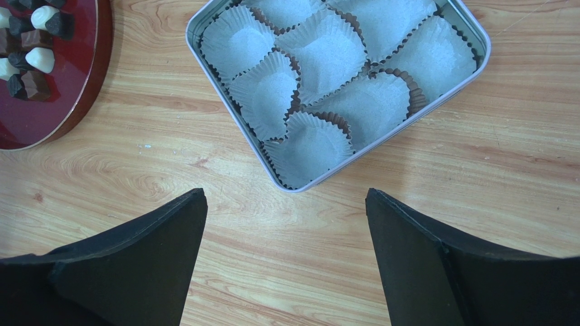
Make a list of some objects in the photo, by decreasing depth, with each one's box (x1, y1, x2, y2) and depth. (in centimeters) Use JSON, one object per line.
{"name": "brown chocolate candy", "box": [21, 71, 51, 101], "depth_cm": 37.4}
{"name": "red round tray", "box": [0, 0, 113, 150], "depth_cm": 37.2}
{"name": "white chocolate candy", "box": [25, 48, 55, 74], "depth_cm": 37.1}
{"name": "brown chocolate candy", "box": [21, 29, 53, 52], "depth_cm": 37.0}
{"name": "white chocolate candy", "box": [31, 5, 59, 30], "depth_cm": 36.8}
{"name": "white paper candy cup", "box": [201, 6, 276, 87], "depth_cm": 28.8}
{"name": "white paper candy cup", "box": [228, 51, 300, 141], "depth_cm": 27.7}
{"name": "metal tin box", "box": [186, 0, 491, 193], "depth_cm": 26.4}
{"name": "white paper candy cup", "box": [264, 112, 353, 189], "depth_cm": 26.3}
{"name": "white paper candy cup", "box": [276, 10, 366, 105], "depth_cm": 26.2}
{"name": "white paper candy cup", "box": [306, 72, 411, 151], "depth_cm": 25.4}
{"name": "white paper candy cup", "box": [384, 16, 477, 103], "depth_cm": 23.4}

